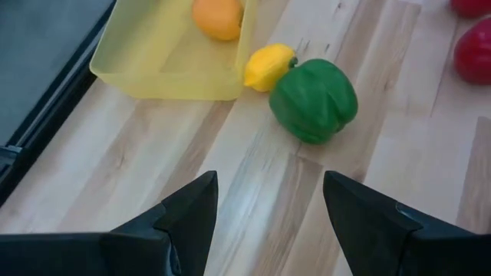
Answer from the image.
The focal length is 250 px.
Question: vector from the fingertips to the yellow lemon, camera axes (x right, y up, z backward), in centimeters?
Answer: (1.4, 10.6, -17.6)

